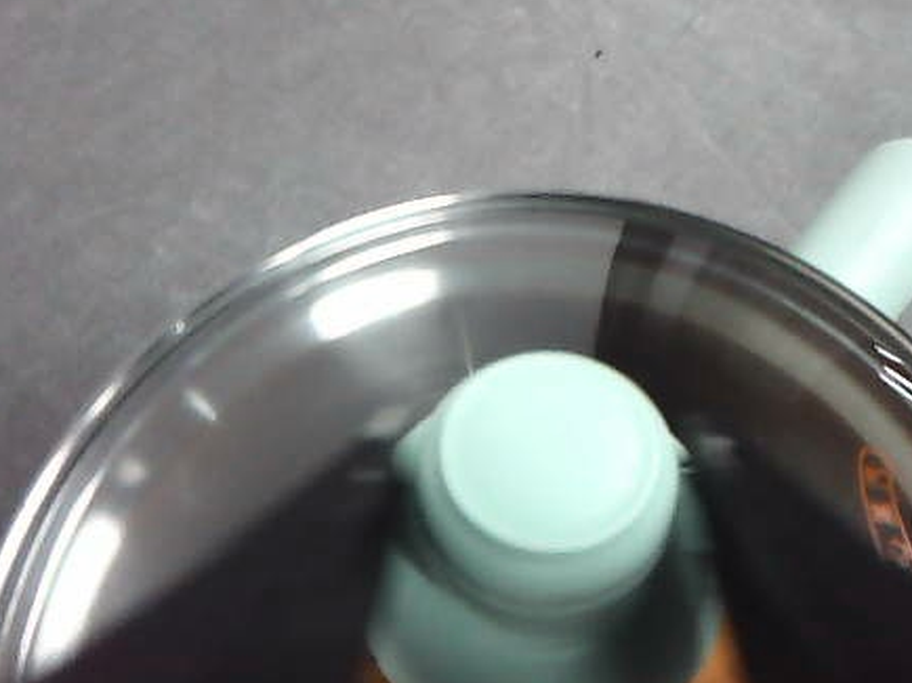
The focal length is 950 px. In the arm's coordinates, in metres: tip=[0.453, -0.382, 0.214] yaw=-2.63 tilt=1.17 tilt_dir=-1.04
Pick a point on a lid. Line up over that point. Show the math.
Lid: at (375, 314)
Going straight down, the gripper lands at: (555, 448)
Gap right in the image ~ -0.033 m
Gap up in the image ~ 0.045 m
Image right, in the arm's axes = (cos(yaw), sin(yaw)) = (cos(-2.63), sin(-2.63)) = (-0.872, -0.490)
Image up, in the arm's axes = (-sin(yaw), cos(yaw)) = (0.490, -0.872)
Move = gap right * image right + gap up * image up = -0.033 * (-0.872, -0.490) + 0.045 * (0.490, -0.872) = (0.051, -0.023) m
Goal = tip + move = (0.453, -0.382) + (0.051, -0.023) = (0.504, -0.405) m
Length of the move = sqrt(0.051**2 + (-0.023)**2) = 0.056 m
Already lined up (within 0.02 m)? 0.056 >= 0.02, so no
